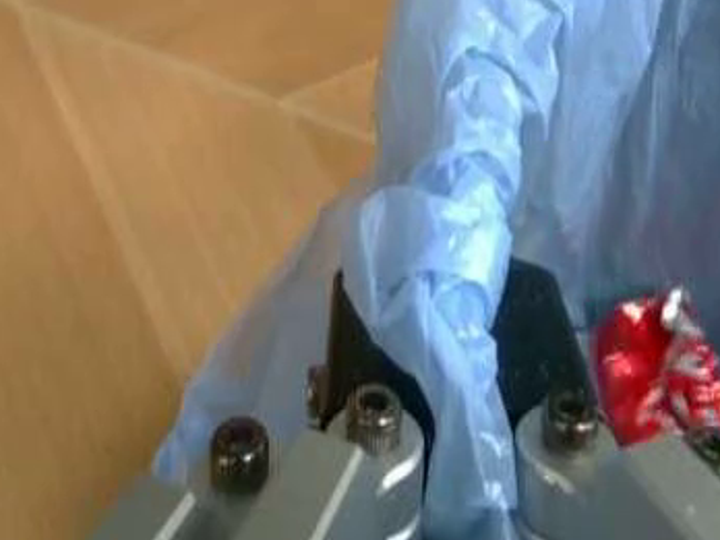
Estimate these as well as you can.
- What distance is there between the red wrapper at <661, 373> and point <201, 259>? Answer in a sentence.
- The real-world distance between the red wrapper at <661, 373> and point <201, 259> is approximately 0.289 m.
- What distance is there between point <172, 263> and point <675, 274>? Answer in a sentence.
- The real-world distance between point <172, 263> and point <675, 274> is approximately 0.294 m.
- What distance is there between point <174, 143> and point <67, 348>? Answer in a sentence.
- The real-world distance between point <174, 143> and point <67, 348> is approximately 0.133 m.
- What distance is there between point <104, 464> and point <162, 164>? Answer in a sentence.
- The real-world distance between point <104, 464> and point <162, 164> is approximately 0.161 m.
- Tell me: the red wrapper at <661, 373> or point <201, 259>, which is nearer the camera? Answer in a sentence.
- From the camera's viewpoint, the closer of the red wrapper at <661, 373> and point <201, 259> is the red wrapper at <661, 373>.
- Say the depth of point <172, 263>. Answer in a sentence.
- Point <172, 263> sits 0.423 m from the camera.
- What depth does the camera see point <174, 143> at? Answer in a sentence.
- From where the picture was taken, point <174, 143> is about 0.464 m away.
